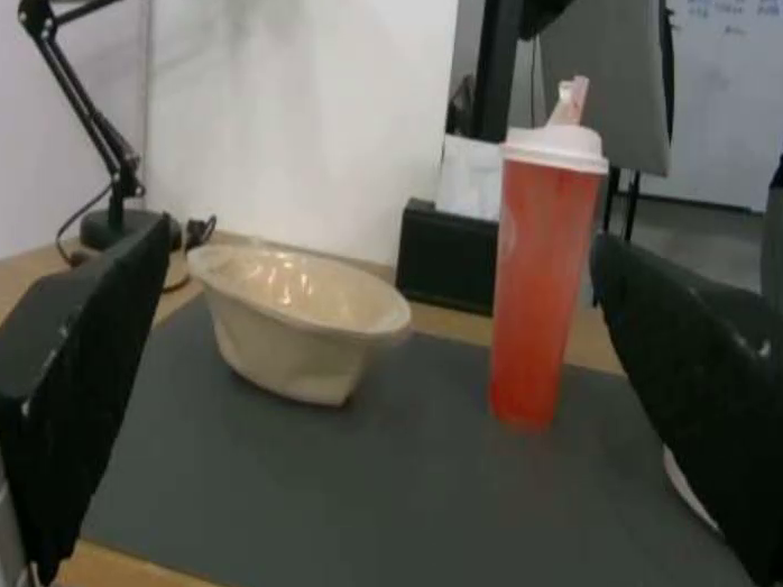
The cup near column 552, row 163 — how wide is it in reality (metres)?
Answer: Approx. 0.066 metres.
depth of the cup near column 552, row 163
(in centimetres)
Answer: Approx. 41.6 centimetres.
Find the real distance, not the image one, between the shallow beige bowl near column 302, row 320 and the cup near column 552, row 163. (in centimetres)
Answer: Approx. 21.2 centimetres.
